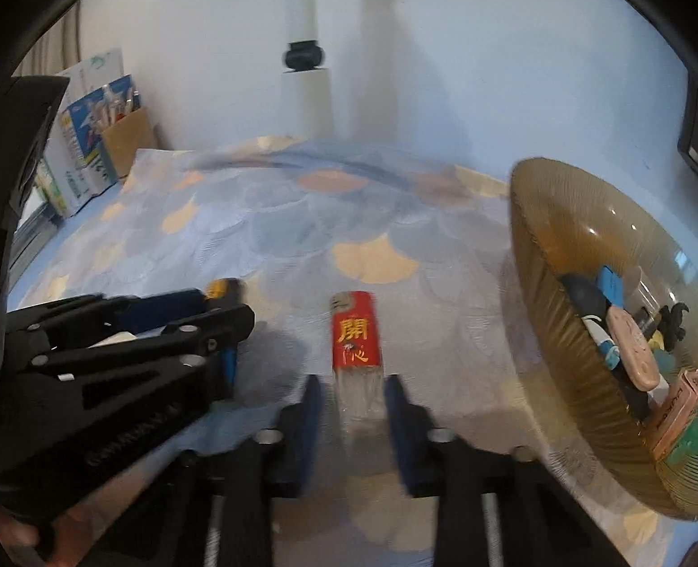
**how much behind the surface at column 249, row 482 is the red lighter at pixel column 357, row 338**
7.9 cm

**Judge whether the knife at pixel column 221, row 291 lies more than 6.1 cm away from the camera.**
yes

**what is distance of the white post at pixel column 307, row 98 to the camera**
20.8 cm

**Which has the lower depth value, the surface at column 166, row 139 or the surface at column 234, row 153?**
the surface at column 234, row 153

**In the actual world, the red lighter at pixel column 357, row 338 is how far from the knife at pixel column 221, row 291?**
8.5 cm

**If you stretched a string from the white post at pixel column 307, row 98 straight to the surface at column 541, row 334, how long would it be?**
24.8 cm

